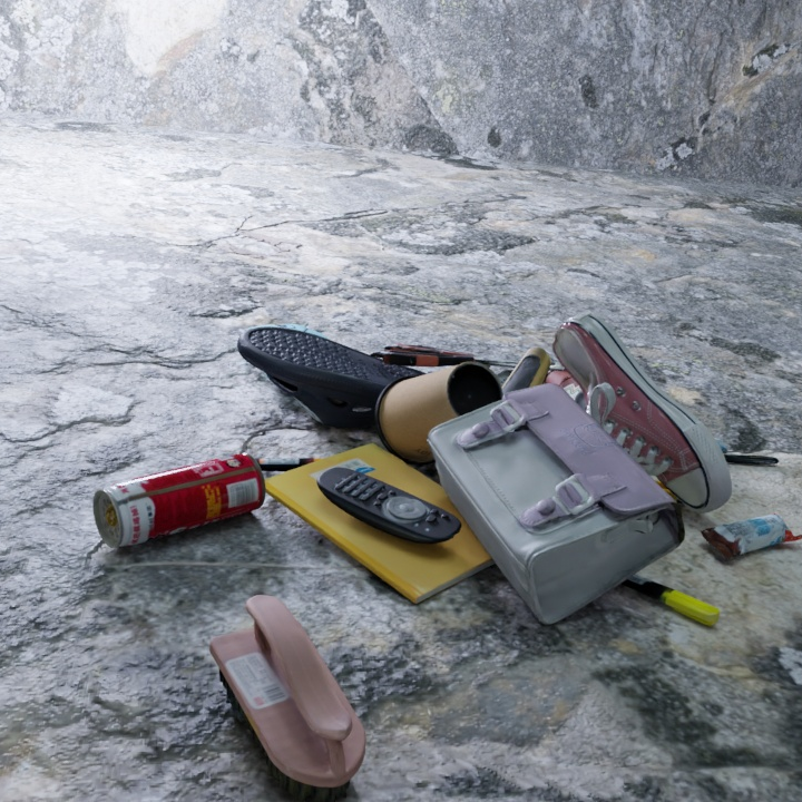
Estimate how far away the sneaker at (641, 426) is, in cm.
100.8
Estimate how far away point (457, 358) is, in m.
1.159
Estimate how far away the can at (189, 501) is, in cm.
86.5
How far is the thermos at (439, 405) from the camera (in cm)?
99.6
